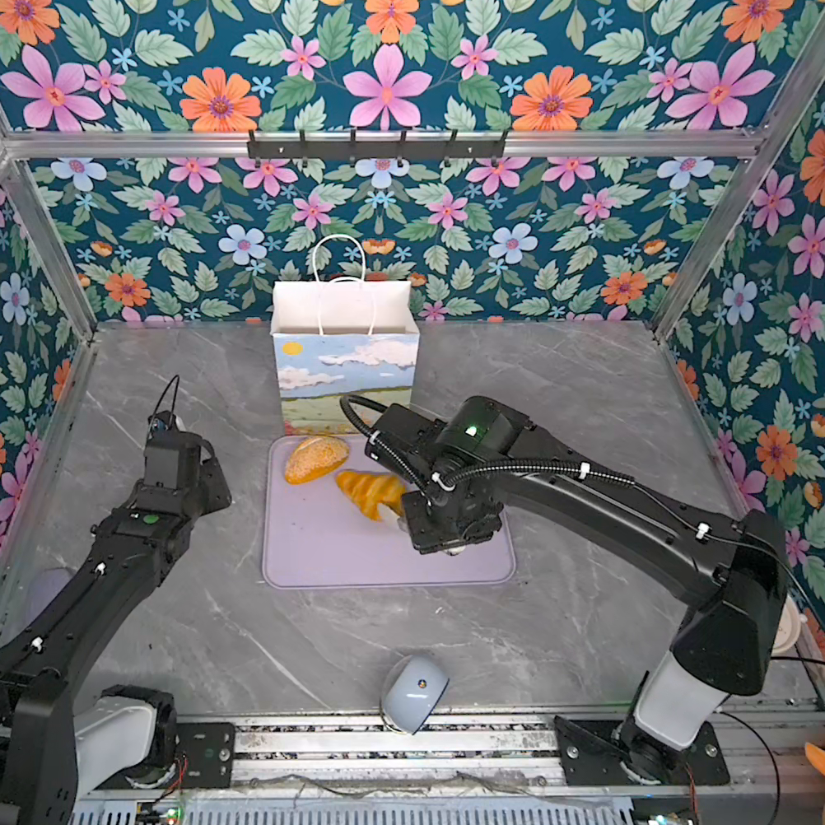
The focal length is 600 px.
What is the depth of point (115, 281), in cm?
119.6
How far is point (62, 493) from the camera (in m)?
1.001
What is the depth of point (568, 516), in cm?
50.1
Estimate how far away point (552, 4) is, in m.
0.803
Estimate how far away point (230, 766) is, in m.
0.751
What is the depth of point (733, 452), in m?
1.069
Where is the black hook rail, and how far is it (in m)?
(304, 150), 0.939 m
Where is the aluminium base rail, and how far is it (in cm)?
(455, 754), 77.1 cm
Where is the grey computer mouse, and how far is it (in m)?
(414, 687), 0.726 m
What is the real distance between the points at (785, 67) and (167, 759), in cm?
123.2
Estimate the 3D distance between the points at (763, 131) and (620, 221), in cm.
23.6
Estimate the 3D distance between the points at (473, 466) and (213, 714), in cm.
54.9
